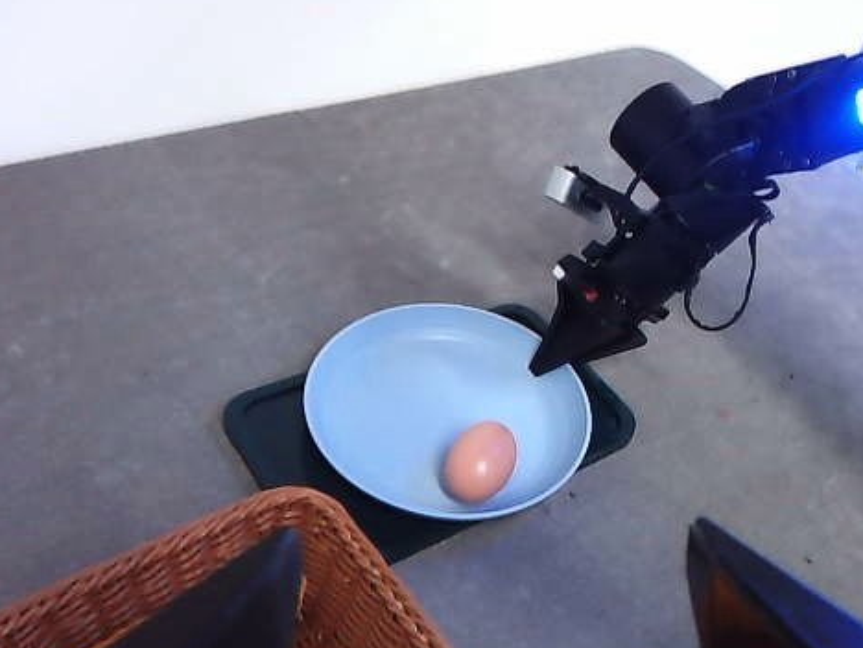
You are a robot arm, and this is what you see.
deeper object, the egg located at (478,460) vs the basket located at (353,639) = egg
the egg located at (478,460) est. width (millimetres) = 49
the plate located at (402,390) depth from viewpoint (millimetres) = 628
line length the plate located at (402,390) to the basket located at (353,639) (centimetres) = 21.2
